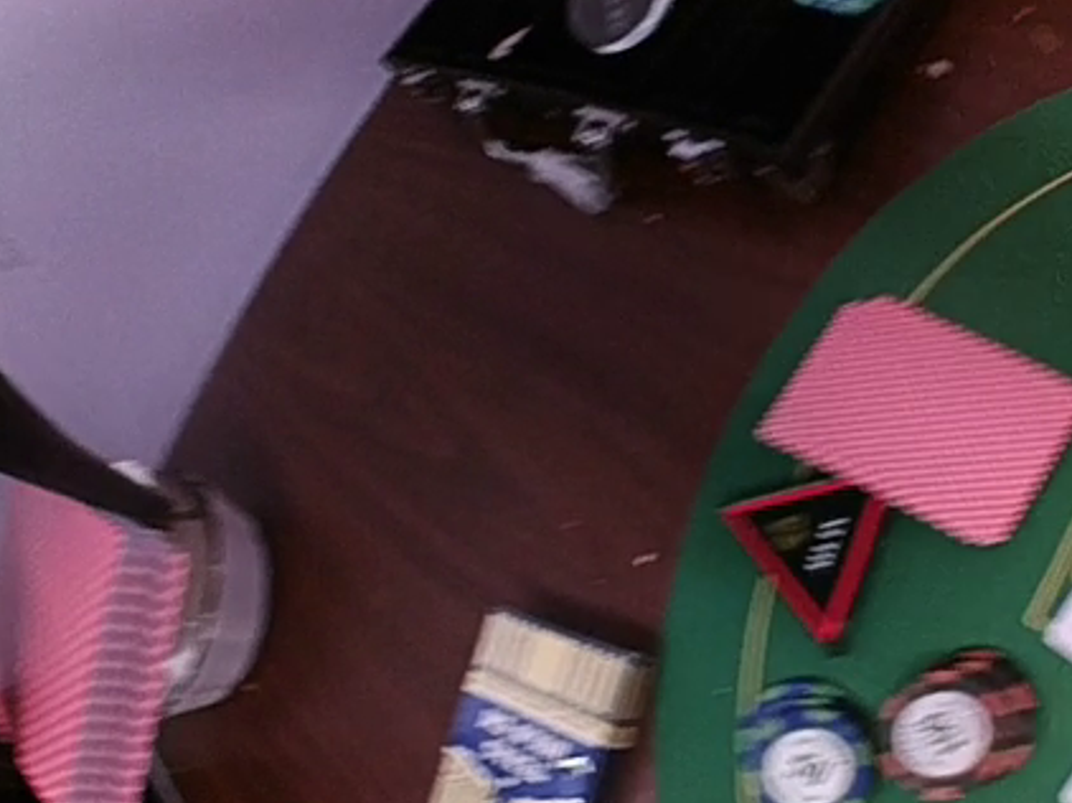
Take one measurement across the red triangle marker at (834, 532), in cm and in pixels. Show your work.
Real span ≈ 4.4 cm
Opposite edges: (772, 581), (877, 500)
Apparent span = √((877 - 772)² + (581 - 500)²) = 133 px
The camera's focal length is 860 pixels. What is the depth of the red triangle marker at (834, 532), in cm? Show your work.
Distance from the camera = focal length × real span / apparent span = 860 × 4.4 / 133 = 28.5 cm
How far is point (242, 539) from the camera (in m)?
0.424
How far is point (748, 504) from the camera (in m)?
0.296
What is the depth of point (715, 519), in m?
0.313
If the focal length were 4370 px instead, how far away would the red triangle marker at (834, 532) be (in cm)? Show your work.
Distance from the camera = focal length × real span / apparent span = 4370 × 4.4 / 133 = 144.6 cm
